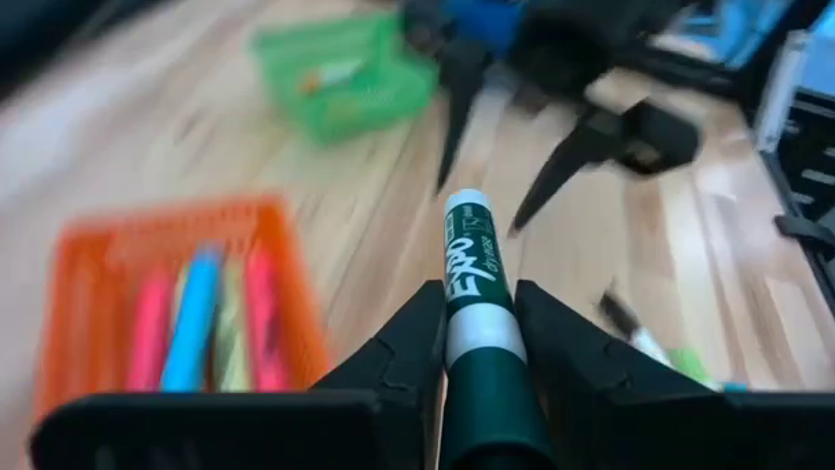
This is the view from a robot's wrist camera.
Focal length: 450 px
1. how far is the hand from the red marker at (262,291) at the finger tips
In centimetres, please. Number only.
19.6
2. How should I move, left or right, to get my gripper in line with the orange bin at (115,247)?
left
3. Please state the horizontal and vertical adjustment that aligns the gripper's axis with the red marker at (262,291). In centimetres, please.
left: 11.7 / down: 7.2
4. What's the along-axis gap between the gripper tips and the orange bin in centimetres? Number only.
12.9
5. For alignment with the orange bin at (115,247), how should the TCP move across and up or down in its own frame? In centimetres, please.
left: 19.1 / down: 3.9
